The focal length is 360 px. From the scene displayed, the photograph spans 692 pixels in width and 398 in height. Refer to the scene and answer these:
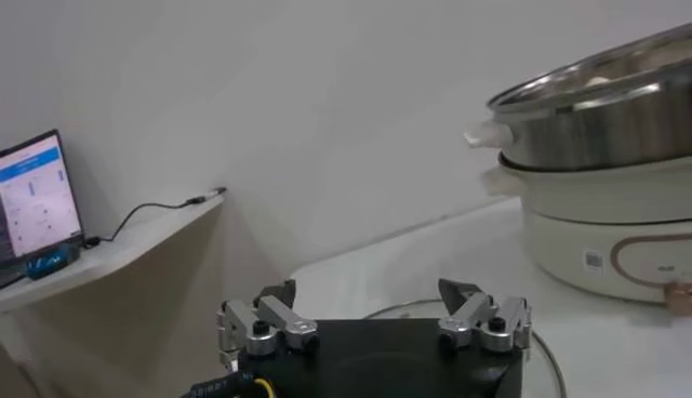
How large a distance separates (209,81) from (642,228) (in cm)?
72.2

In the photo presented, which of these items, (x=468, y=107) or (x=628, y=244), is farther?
(x=468, y=107)

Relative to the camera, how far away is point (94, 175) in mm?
787

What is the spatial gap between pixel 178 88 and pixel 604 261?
0.760 meters

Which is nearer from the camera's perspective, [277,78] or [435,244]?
[435,244]

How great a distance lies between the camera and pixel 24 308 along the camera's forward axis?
0.888 metres

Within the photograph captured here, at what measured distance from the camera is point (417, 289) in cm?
52.7

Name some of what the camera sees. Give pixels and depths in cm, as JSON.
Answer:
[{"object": "steamer", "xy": [606, 109], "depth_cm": 29.3}, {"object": "laptop", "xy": [38, 199], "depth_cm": 75.6}]

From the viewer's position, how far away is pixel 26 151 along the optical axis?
30.16 inches

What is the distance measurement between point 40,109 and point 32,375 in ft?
2.338

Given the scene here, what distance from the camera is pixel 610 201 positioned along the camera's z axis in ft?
1.044

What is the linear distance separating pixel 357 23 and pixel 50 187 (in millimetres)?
723

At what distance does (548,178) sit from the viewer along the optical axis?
1.164 ft

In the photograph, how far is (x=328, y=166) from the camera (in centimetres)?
74.2

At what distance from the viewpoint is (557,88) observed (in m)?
0.502

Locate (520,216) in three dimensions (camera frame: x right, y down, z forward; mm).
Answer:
(309, 21, 629)

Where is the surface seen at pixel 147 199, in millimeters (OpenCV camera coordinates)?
(-444, -12, 793)

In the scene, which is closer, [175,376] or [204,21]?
[204,21]
